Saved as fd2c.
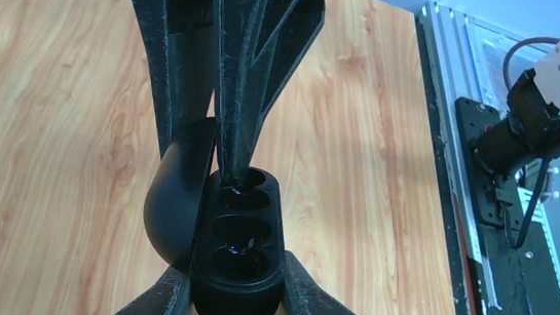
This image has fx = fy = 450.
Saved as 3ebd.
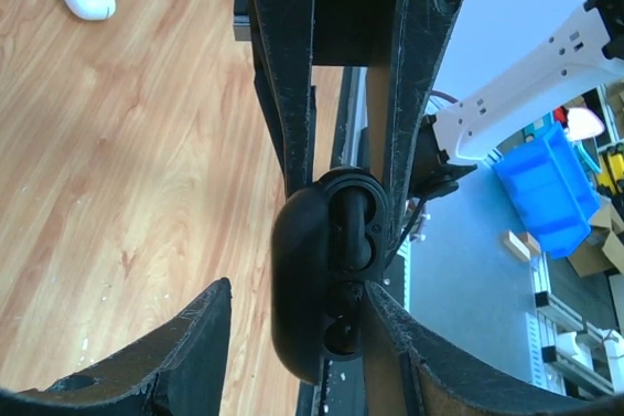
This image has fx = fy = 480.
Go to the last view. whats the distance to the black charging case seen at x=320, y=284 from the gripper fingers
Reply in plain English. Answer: It measures 1.5 cm.
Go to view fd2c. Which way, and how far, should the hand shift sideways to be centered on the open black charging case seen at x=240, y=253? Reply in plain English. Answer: Probably 0.1 cm to the right.
